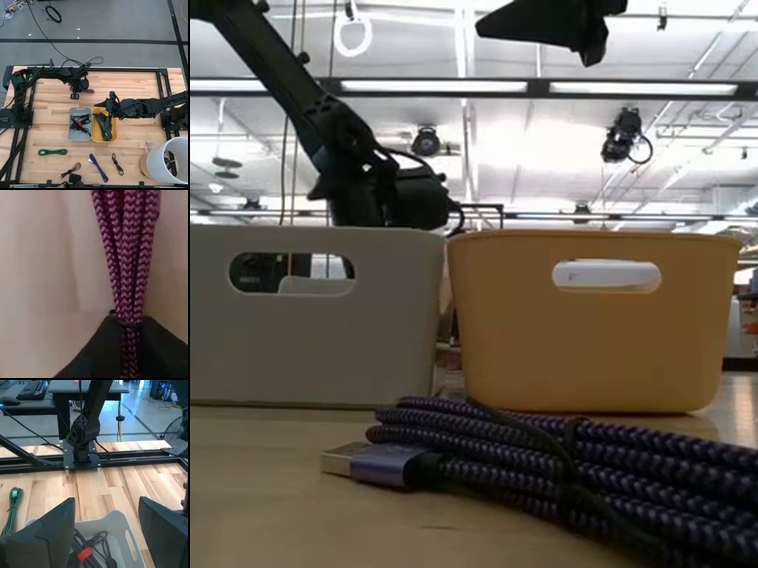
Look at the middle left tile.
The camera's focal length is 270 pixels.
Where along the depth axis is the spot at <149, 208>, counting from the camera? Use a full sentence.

The spot at <149, 208> sits 94 mm from the camera.

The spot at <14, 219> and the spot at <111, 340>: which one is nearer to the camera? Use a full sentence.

Of the spot at <14, 219> and the spot at <111, 340>, nearest the camera position is the spot at <111, 340>.

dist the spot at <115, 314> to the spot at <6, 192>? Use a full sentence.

Going straight from the spot at <115, 314> to the spot at <6, 192> covers 70 mm.

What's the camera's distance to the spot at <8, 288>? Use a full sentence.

The depth of the spot at <8, 288> is 120 mm.

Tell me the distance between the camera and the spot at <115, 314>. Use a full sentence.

Seen from the camera, the spot at <115, 314> lies at a depth of 105 mm.

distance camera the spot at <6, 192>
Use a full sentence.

In camera coordinates, the spot at <6, 192> has a depth of 117 mm.

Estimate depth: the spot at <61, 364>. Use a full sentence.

In camera coordinates, the spot at <61, 364> has a depth of 118 mm.

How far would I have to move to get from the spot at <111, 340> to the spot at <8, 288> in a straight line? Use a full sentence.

The 3D distance between the spot at <111, 340> and the spot at <8, 288> comes to 60 mm.

